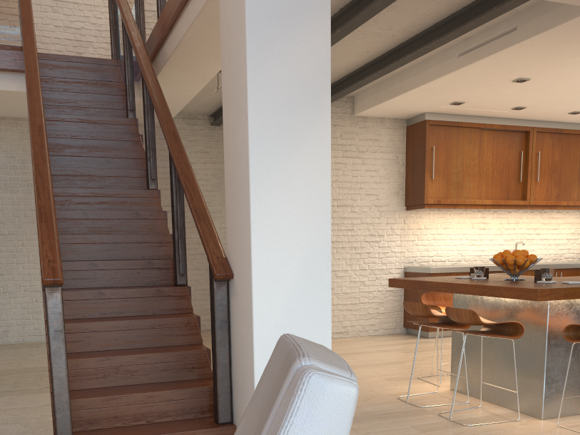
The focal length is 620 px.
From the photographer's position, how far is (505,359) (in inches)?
174

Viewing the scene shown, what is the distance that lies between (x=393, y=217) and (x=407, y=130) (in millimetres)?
1125

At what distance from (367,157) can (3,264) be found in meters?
4.88

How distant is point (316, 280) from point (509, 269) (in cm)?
191

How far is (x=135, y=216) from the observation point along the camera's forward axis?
5.04m

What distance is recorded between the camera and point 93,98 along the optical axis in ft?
21.9

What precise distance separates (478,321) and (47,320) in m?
2.60

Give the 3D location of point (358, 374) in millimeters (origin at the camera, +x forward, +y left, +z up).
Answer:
(5654, -643, -1445)

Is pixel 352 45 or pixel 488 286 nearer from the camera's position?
pixel 488 286

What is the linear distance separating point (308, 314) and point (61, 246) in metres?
2.22

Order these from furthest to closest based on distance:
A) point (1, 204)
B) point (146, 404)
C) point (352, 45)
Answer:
point (1, 204) > point (352, 45) > point (146, 404)

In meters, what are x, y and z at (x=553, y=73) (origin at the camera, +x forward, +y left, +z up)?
(6.54, -2.56, 1.35)

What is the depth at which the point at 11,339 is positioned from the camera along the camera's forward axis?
8.01 meters

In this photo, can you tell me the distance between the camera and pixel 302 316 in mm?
3258

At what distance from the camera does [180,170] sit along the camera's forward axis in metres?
4.25

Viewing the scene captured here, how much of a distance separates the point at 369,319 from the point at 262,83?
18.1ft

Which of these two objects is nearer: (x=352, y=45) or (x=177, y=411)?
(x=177, y=411)

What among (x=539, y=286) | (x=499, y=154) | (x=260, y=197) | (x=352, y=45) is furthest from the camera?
(x=499, y=154)

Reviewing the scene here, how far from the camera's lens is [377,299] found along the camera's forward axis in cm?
830

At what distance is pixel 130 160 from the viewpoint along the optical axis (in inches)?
228

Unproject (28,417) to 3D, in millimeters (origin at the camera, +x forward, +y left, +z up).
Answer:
(4261, 1890, -1413)

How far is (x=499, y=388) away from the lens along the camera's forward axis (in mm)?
4451

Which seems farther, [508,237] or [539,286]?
[508,237]
